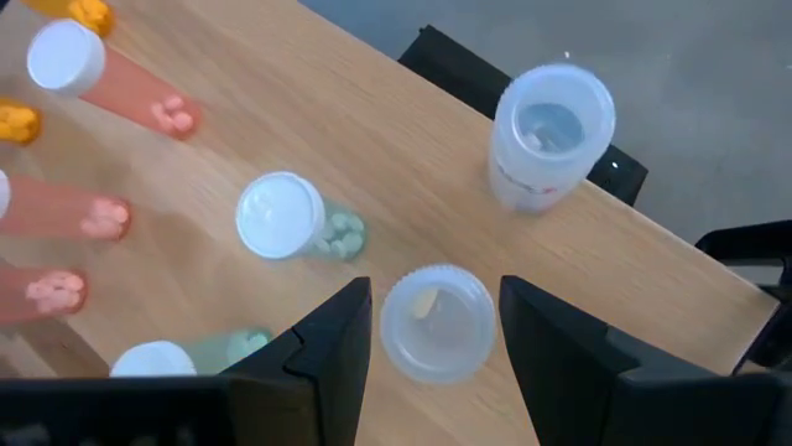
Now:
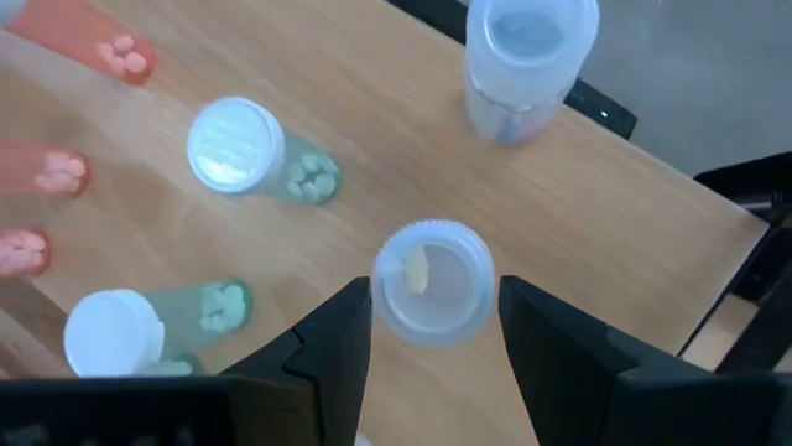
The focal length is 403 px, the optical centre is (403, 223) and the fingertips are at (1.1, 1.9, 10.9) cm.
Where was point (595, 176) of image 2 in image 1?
[610, 247]
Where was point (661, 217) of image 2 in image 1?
[673, 289]
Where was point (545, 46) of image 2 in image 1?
[565, 144]
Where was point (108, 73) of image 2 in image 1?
[157, 130]
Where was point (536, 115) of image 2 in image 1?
[554, 195]
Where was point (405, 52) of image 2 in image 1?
[432, 121]
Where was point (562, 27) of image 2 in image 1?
[583, 128]
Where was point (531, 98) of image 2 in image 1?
[550, 183]
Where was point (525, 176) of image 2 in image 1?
[543, 244]
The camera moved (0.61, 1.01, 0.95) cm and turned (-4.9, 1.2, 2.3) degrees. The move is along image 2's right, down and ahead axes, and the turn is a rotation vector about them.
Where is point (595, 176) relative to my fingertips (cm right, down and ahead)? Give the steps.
In image 1: (610, 247)
Lens distortion: small
With the camera's turn undone = (610, 247) rotated by (4.9, -1.2, -2.3) degrees = (599, 204)
Disparity in y = 204 - 176 = 28 px
Pixels from centre = 204 - 223 = -19 px
Depth = (focal length * move down - pixels from centre * move ahead) / disparity = (403 * 1.01 - (-19) * 0.95) / 28 = (407.03 - (-18.05)) / 28 = 425.08 / 28 = 15.2 cm
Right of the camera = (x - centre x) * depth / focal length = (595 - 403) * 15.2 / 403 = 7.2 cm
Down from the camera = (y - centre y) * depth / focal length = (176 - 223) * 15.2 / 403 = -1.8 cm
Offset = (right, down, depth) - fingertips = (7.2, -1.8, 15.2) - (1.1, 1.9, 10.9) = (6.1, -3.7, 4.3) cm
Between the fingers? no
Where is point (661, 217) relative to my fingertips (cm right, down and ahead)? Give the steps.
In image 1: (673, 289)
Lens distortion: small
With the camera's turn undone = (673, 289) rotated by (4.9, -1.2, -2.3) degrees = (660, 243)
Disparity in y = 243 - 217 = 26 px
Pixels from centre = 243 - 223 = 20 px
Depth = (focal length * move down - pixels from centre * move ahead) / disparity = (403 * 1.01 - 20 * 0.95) / 26 = (407.03 - 19) / 26 = 388.03 / 26 = 14.9 cm
Right of the camera = (x - centre x) * depth / focal length = (661 - 403) * 14.9 / 403 = 9.5 cm
Down from the camera = (y - centre y) * depth / focal length = (217 - 223) * 14.9 / 403 = -0.2 cm
Offset = (right, down, depth) - fingertips = (9.5, -0.2, 14.9) - (1.1, 1.9, 10.9) = (8.4, -2.1, 4.0) cm
Between the fingers? no
